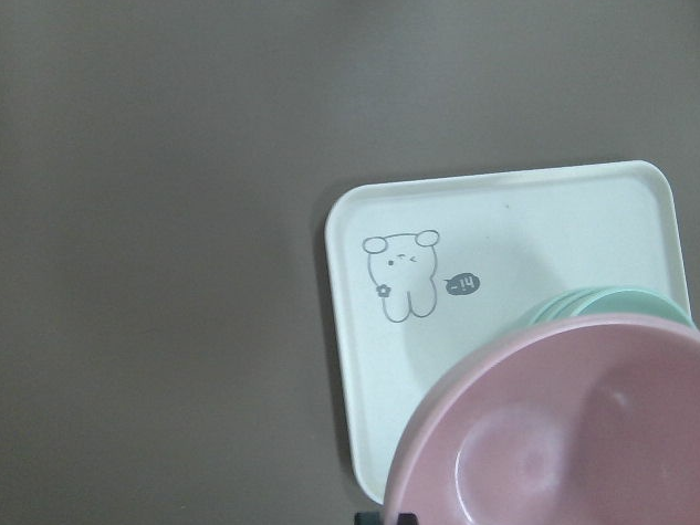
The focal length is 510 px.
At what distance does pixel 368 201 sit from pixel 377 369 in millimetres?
119

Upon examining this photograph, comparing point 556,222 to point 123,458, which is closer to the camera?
point 123,458

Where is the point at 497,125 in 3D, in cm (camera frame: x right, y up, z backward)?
(11.5, 10.7, -40.3)

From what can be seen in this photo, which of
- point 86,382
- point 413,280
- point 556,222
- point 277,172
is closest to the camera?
point 86,382

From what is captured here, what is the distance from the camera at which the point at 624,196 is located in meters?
0.434

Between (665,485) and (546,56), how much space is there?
13.42 inches

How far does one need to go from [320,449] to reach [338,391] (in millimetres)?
40

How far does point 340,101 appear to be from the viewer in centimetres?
36.7

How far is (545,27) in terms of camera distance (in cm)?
42.4

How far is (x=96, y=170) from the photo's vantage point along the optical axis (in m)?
0.318

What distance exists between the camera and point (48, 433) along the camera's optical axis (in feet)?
0.982

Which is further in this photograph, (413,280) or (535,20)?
(535,20)

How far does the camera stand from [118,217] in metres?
0.319

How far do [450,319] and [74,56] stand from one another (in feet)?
0.999

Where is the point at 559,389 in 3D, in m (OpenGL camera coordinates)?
(0.082, -0.050, -0.203)

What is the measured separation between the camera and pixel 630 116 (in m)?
0.443

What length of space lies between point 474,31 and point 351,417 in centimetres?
30.7

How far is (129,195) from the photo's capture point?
1.056 feet

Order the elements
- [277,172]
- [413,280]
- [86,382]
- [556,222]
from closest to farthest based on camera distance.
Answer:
[86,382] → [277,172] → [413,280] → [556,222]

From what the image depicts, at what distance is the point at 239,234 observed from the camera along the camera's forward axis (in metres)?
0.340

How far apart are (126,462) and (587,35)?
1.565 ft

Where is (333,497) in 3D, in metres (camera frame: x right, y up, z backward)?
(-0.011, -0.158, -0.344)

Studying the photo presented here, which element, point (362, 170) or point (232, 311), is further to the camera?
point (362, 170)
